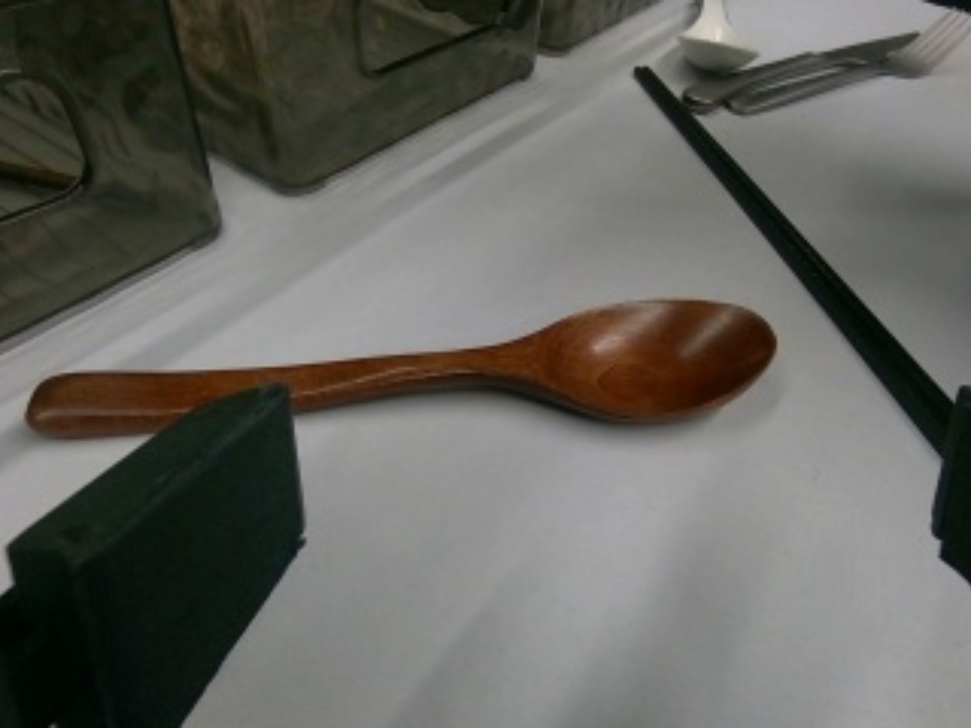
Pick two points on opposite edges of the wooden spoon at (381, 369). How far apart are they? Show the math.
Physical span ~ 17.8 cm
Edge pixels: (52, 378), (770, 359)
Span in the image = sqrt((770 - 52)**2 + (378 - 359)**2) = 718 px
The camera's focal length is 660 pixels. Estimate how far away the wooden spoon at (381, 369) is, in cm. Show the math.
Distance = focal length * physical span / span in the image = 660 * 17.8 / 718 = 16.4 cm
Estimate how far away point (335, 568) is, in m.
0.14
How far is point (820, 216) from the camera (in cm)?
26.3
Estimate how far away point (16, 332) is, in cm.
16.8
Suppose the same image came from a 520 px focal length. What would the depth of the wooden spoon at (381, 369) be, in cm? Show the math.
Distance = focal length * physical span / span in the image = 520 * 17.8 / 718 = 12.9 cm
